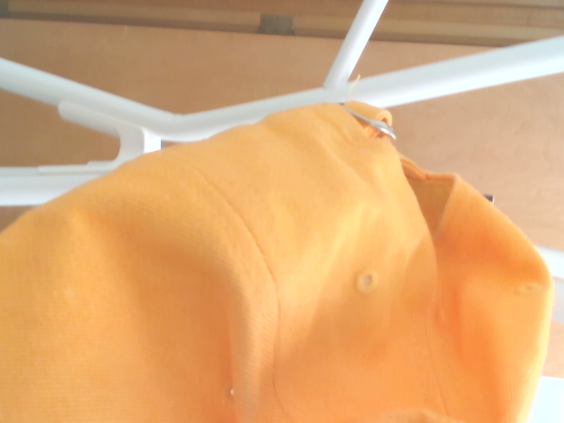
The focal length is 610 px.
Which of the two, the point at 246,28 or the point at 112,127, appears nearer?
the point at 112,127

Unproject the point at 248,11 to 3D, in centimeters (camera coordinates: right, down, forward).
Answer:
(-9.4, -56.7, 174.3)

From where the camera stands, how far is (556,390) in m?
1.93

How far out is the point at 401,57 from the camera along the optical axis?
1.67m

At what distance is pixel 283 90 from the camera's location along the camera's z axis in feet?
5.72

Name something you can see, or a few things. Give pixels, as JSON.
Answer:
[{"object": "cap", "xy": [312, 244]}]

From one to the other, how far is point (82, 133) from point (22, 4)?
1.355ft

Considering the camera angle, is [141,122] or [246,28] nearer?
[141,122]

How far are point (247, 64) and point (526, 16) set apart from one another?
0.77 m

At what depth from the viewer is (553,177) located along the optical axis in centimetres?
173.1

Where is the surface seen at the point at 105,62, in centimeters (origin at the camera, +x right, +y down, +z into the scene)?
(-52.6, -44.3, 184.1)

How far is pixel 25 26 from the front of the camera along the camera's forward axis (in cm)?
187.6

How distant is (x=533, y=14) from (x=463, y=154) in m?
0.41

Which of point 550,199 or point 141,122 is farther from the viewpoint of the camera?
point 550,199

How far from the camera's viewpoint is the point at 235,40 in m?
1.74

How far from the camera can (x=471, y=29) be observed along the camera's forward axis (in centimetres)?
168.7

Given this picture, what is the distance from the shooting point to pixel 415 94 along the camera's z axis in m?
0.36

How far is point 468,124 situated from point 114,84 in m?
1.05
